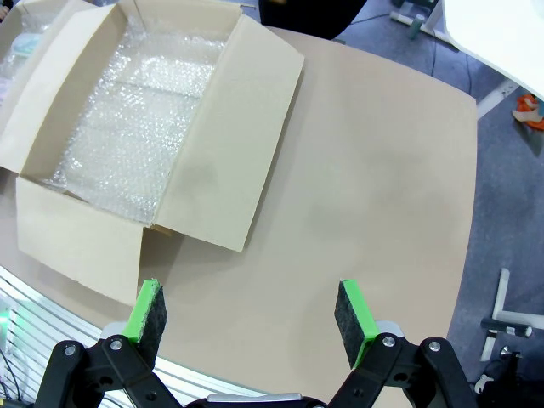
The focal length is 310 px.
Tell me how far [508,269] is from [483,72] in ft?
4.082

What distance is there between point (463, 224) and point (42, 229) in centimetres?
66.4

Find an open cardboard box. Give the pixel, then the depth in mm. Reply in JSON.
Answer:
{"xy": [212, 178], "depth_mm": 379}

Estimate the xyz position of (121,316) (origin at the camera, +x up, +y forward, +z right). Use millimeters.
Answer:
(-166, 420, -235)

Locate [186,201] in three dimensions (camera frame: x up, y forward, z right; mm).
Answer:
(10, 360, -104)

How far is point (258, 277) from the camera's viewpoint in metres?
0.432

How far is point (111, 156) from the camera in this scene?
448mm

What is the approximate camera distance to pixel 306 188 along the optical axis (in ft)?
1.495

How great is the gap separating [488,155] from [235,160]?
64.54 inches

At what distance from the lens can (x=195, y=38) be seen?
487mm

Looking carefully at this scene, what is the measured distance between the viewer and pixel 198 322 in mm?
420

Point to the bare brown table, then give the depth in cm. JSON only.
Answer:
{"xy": [373, 195], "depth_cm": 45.5}

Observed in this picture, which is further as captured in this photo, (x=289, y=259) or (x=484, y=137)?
(x=484, y=137)

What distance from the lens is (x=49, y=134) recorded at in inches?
15.37

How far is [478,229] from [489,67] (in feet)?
3.772

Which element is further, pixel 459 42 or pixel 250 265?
pixel 459 42

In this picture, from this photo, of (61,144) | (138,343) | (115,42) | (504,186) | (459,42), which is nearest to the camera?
(138,343)

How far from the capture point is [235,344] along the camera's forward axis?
414 mm

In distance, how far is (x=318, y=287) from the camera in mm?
430
